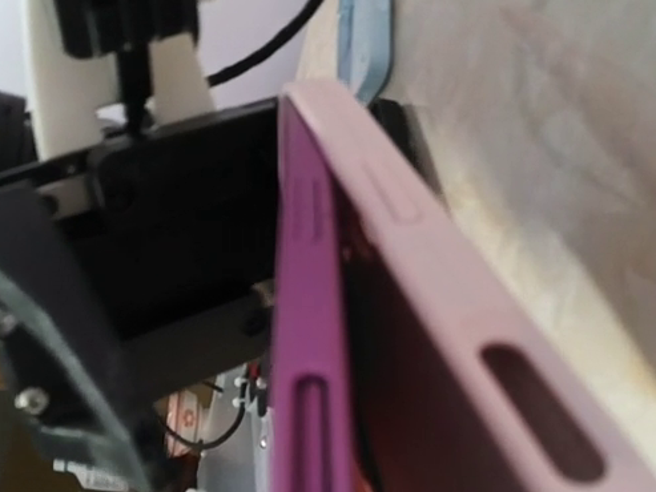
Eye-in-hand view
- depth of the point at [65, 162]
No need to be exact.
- 17 cm
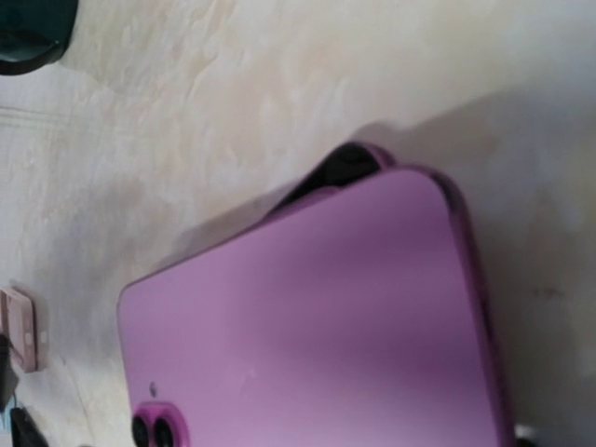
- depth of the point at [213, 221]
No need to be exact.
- 19 cm
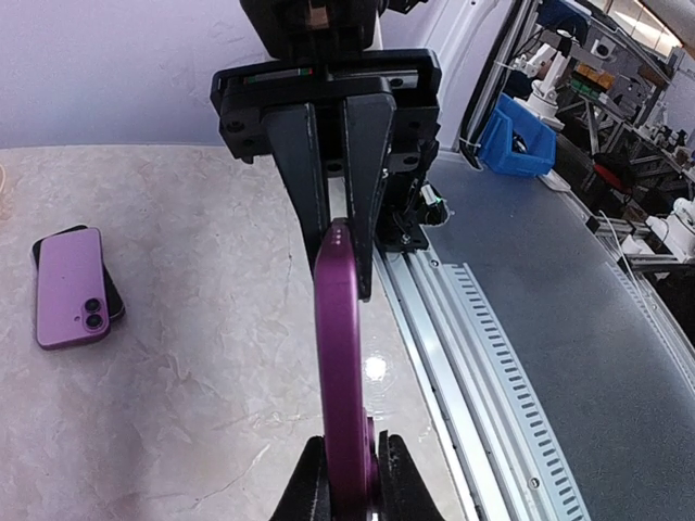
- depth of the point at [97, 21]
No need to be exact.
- 41 cm
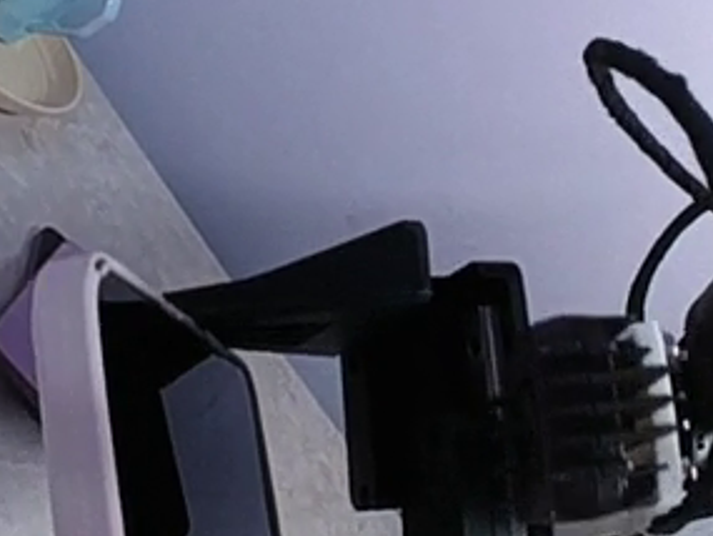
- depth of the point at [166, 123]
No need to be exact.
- 85 cm
